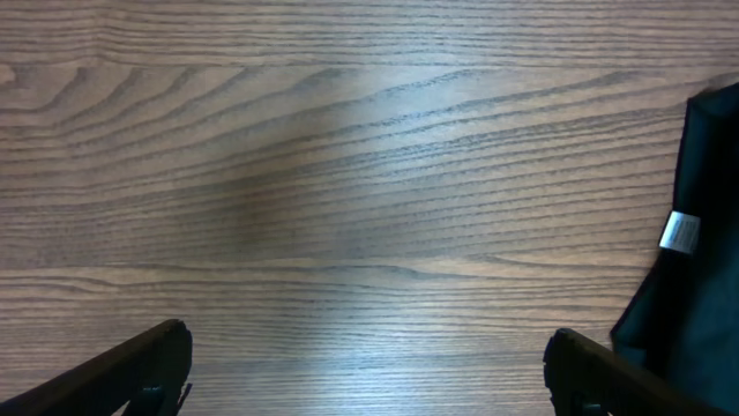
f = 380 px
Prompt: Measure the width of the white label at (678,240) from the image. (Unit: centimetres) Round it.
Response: I'd estimate 2 cm.

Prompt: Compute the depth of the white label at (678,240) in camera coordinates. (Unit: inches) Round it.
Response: About 10 in from the camera.

